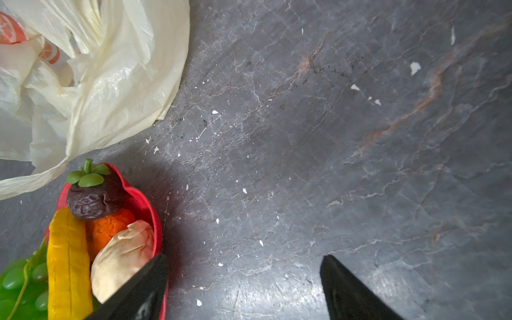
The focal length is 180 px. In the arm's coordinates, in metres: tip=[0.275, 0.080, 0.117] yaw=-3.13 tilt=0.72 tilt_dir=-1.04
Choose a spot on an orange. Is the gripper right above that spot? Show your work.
Orange: pixel (108, 224)
Going straight down, the gripper lands at: (283, 224)
Error right in the image ≈ -0.219 m
Error up in the image ≈ -0.006 m
Image right, in the arm's axes = (cos(yaw), sin(yaw)) = (cos(-3.13), sin(-3.13)) = (-1.000, -0.012)
Image up, in the arm's axes = (-sin(yaw), cos(yaw)) = (0.012, -1.000)
Move = error right · image right + error up · image up = -0.219 · (-1.000, -0.012) + (-0.006) · (0.012, -1.000) = (0.219, 0.009) m
Goal = tip + move = (0.275, 0.080) + (0.219, 0.009) = (0.494, 0.089) m
Distance to move = √(0.219² + 0.009²) = 0.219 m
Lined up (within 0.02 m)? 0.219 ≥ 0.02, so no
